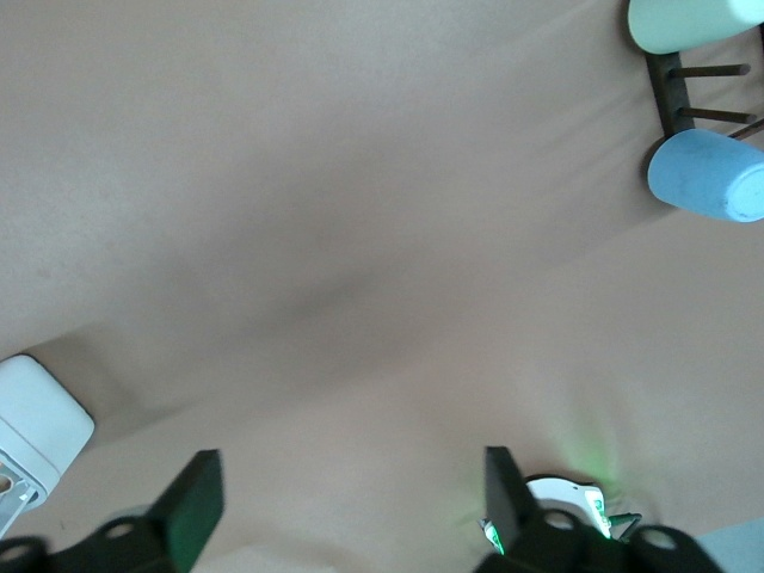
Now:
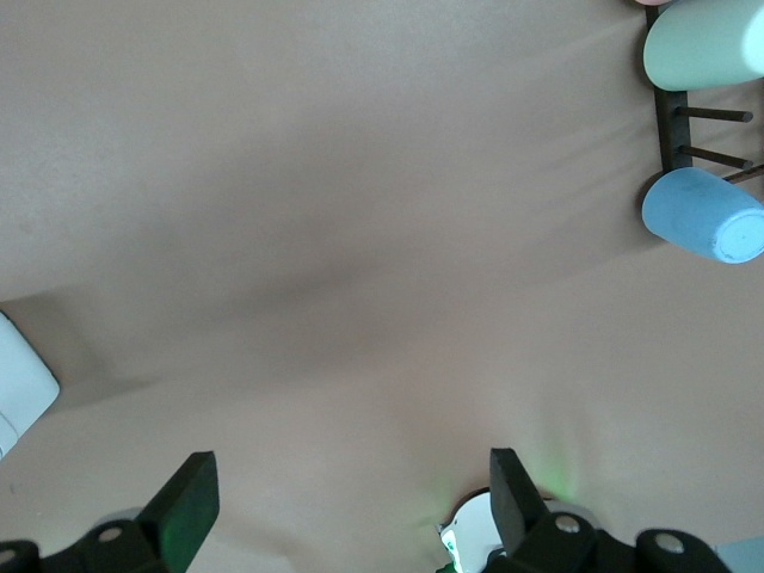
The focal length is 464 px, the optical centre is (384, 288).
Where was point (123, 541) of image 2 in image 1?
on the gripper
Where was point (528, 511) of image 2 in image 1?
on the gripper
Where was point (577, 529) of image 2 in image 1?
on the gripper
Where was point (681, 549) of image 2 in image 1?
on the gripper
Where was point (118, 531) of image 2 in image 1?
on the gripper
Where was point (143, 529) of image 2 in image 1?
on the gripper
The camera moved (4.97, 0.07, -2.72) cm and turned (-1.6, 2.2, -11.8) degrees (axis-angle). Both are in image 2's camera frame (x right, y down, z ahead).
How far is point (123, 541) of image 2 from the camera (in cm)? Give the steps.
Match in image 1: it moves with the camera, so can't triangulate
Depth ≈ 10.0 cm
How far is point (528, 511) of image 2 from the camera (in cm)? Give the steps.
Match in image 1: it moves with the camera, so can't triangulate
Depth ≈ 11.3 cm
